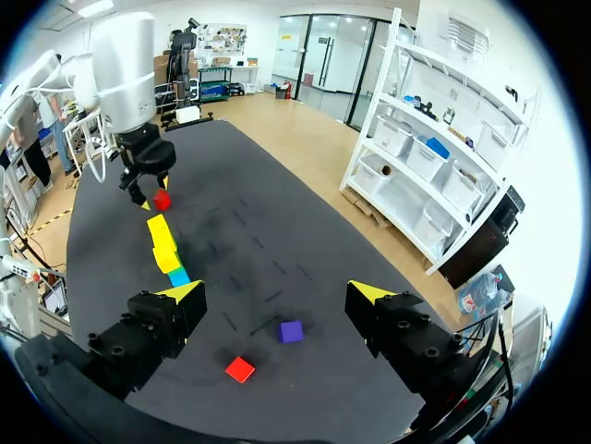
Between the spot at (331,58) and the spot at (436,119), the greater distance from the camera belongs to the spot at (331,58).
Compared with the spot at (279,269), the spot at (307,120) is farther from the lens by 8.2 feet.
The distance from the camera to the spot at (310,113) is 10.3 feet.
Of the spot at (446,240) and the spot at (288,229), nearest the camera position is the spot at (288,229).
